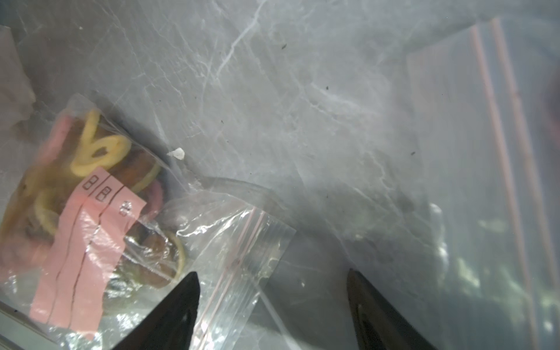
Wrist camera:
### the move from the pink label at [103, 207] to the crumb-flecked ziploc bag at [111, 224] in camera left/right, up/down, forward/back? (in mm)
4 right, 8 down, 0 back

### Is the pink label narrow enough to fit between the fingers when they open to 57mm? Return a boolean.
True

